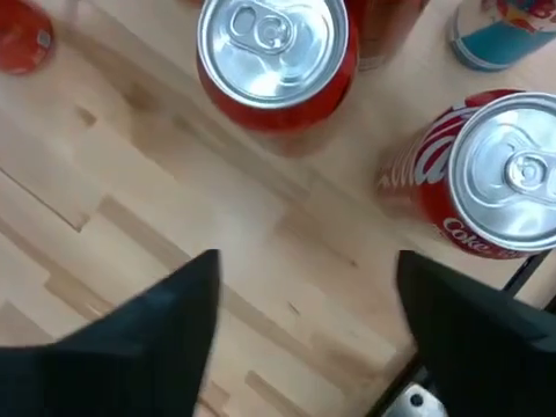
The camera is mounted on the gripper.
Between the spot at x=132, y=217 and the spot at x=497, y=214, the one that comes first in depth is the spot at x=497, y=214.
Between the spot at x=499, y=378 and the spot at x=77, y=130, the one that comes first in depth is the spot at x=499, y=378.
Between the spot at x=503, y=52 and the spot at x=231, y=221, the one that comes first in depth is the spot at x=503, y=52.
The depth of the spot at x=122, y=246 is 32 centimetres.
